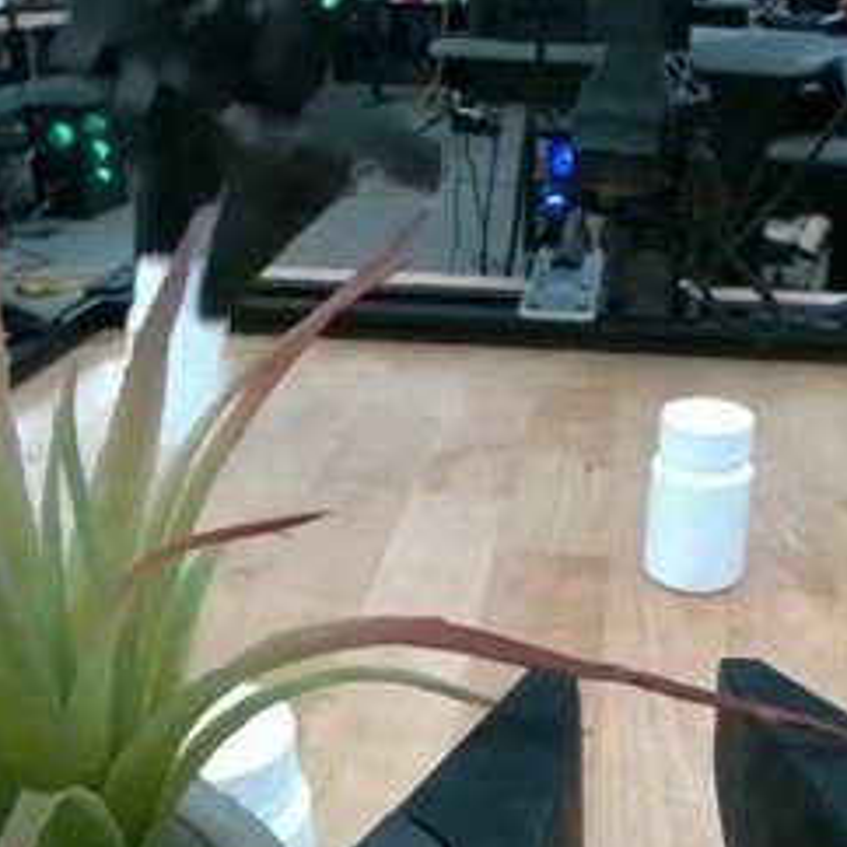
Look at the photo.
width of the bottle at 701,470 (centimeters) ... 3.8
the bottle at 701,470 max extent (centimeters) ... 7.7
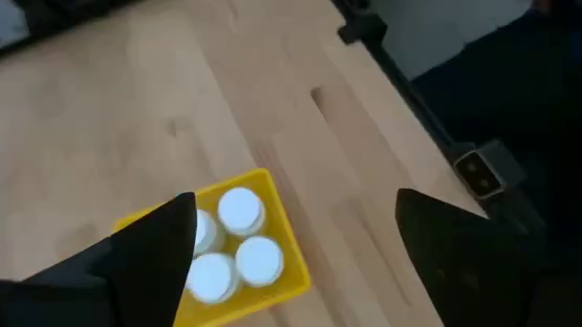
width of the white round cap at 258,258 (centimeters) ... 3.8
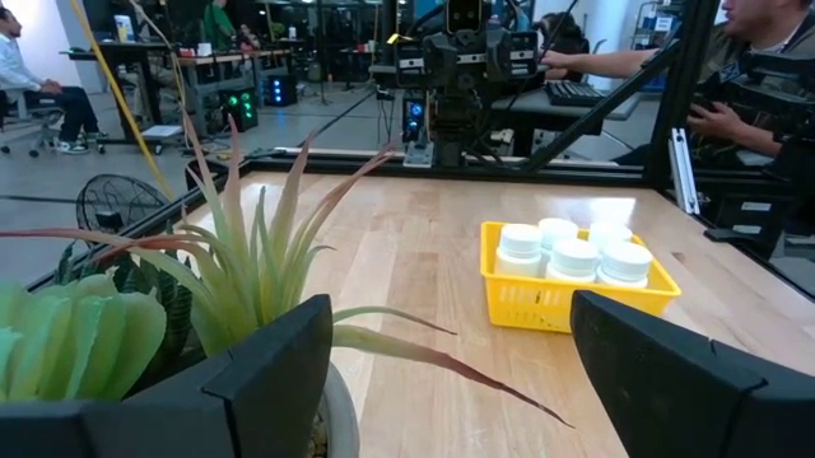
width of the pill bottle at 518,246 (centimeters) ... 3.4
